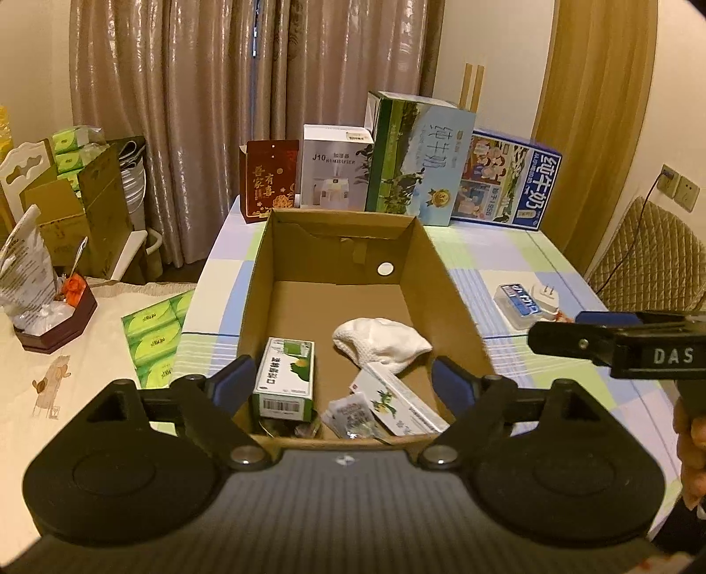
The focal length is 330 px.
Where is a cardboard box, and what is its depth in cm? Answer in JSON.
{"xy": [336, 154], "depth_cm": 59.9}
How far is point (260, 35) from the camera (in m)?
1.097
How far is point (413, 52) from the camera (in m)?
1.238
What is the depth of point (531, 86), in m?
0.682
